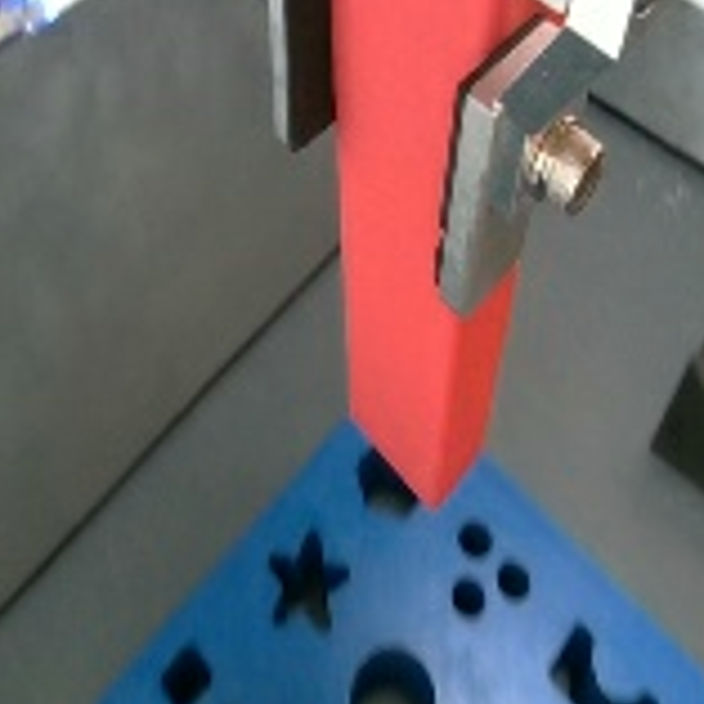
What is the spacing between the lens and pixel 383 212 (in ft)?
0.552

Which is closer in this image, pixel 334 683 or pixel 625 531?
pixel 334 683

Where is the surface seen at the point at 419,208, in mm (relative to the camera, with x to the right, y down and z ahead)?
(15, -24, 156)

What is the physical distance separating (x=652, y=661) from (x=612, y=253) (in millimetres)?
276

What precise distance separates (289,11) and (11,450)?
0.357 meters

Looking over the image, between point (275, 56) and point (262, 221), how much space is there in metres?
0.374

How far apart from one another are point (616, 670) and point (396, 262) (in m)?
0.265

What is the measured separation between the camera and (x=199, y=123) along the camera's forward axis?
490 millimetres

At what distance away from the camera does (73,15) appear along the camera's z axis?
0.441m

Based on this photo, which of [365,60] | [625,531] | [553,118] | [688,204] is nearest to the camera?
[553,118]

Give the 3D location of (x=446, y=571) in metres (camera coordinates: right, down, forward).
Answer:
(0.051, 0.090, 0.387)

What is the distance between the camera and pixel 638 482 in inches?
18.50

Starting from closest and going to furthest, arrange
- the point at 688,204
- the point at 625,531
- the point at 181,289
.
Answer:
the point at 625,531
the point at 181,289
the point at 688,204

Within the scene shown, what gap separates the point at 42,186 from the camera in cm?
43.2

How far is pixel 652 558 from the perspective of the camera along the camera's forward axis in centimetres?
44.5

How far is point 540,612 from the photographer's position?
1.234ft

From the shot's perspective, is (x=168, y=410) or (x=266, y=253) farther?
(x=266, y=253)

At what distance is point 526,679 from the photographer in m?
0.360

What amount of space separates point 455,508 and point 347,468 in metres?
0.065

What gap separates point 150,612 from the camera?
426 millimetres

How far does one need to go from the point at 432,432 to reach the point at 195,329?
12.34 inches

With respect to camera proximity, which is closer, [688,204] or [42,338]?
[42,338]

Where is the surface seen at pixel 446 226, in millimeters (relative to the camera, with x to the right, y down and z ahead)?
(18, -18, 137)
